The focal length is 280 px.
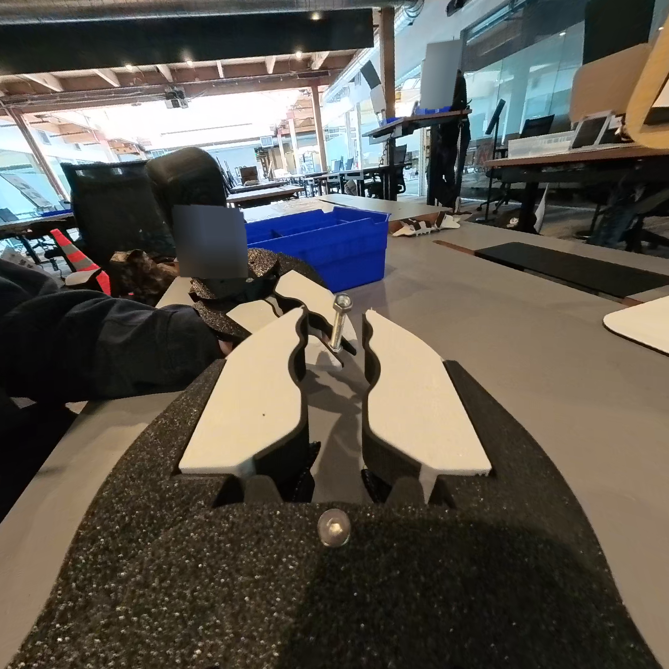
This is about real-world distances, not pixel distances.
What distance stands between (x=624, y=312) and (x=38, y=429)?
58.4cm

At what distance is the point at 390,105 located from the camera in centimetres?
457.6

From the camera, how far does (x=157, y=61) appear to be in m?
3.915

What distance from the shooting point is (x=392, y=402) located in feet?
0.256

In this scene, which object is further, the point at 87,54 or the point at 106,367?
the point at 87,54

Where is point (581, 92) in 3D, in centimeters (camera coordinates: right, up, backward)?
(127.5, 124.6, -144.8)

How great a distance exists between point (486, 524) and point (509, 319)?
1.063 ft

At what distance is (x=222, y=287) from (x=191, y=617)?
0.675 feet

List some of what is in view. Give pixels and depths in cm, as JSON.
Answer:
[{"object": "bolt", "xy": [338, 325], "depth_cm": 16.0}, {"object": "black mat", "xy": [572, 268], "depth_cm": 41.8}]

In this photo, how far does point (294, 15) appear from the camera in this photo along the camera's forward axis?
12.839ft

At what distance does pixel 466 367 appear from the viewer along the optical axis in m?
0.261

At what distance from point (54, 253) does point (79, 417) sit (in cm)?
355.0

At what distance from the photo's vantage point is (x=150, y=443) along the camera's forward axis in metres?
0.067

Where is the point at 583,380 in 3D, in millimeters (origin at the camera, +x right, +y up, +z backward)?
(202, -38, -228)

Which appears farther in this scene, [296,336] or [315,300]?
[315,300]

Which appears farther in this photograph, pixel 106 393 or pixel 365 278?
pixel 365 278

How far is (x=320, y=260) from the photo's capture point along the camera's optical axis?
40.8 centimetres

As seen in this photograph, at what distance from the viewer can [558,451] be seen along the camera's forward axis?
180 millimetres
